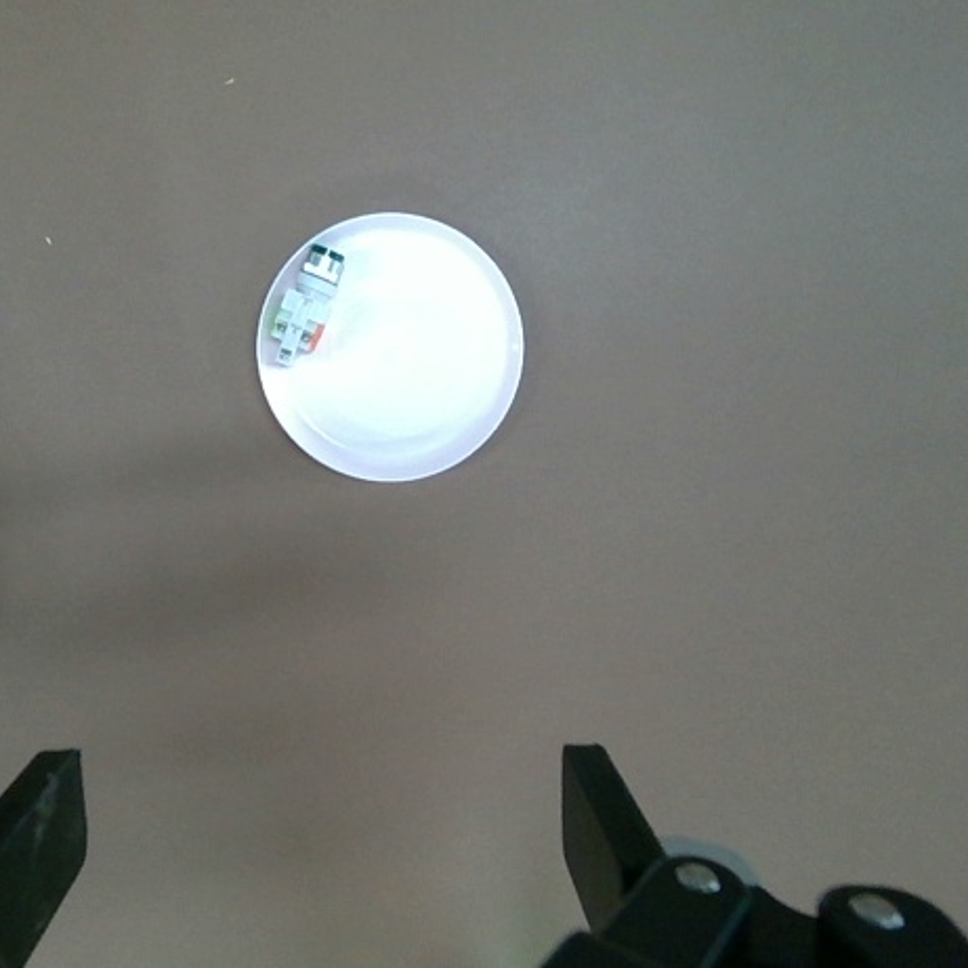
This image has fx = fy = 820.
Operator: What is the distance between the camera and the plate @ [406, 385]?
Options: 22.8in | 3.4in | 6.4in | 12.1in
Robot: 22.8in
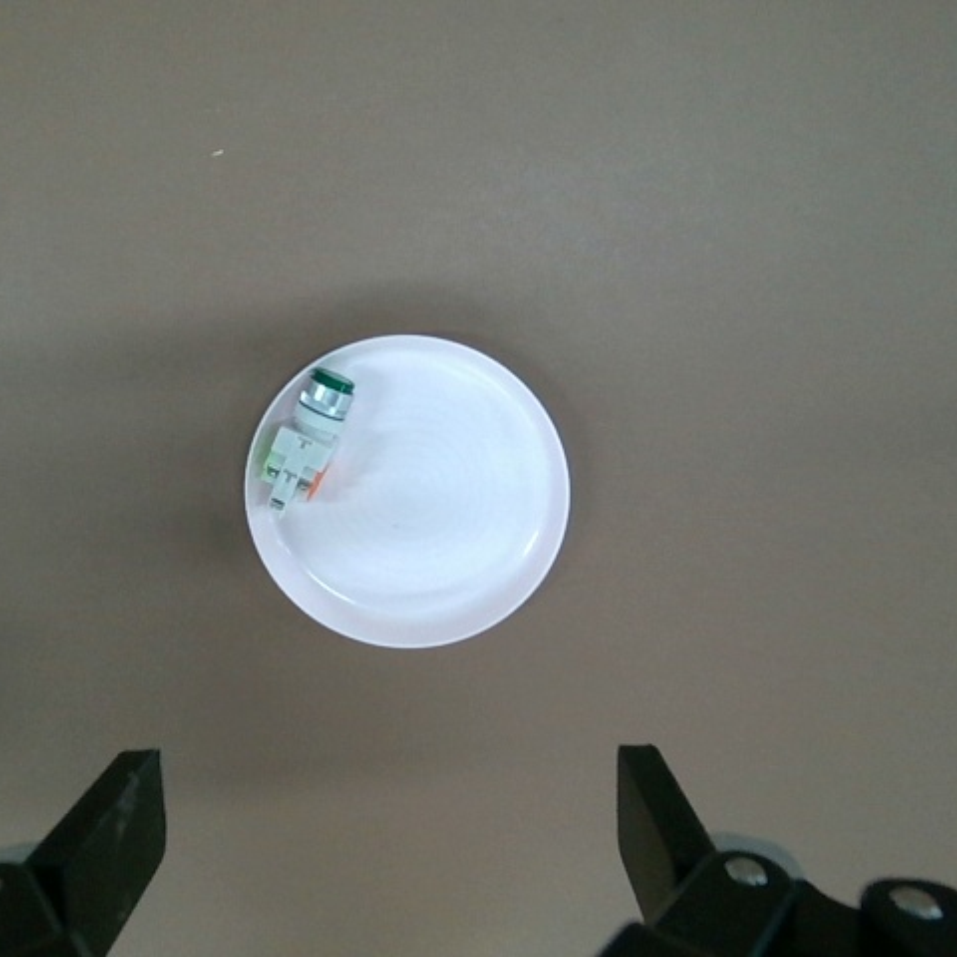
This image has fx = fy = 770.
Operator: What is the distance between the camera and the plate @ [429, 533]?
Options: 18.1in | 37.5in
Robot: 18.1in
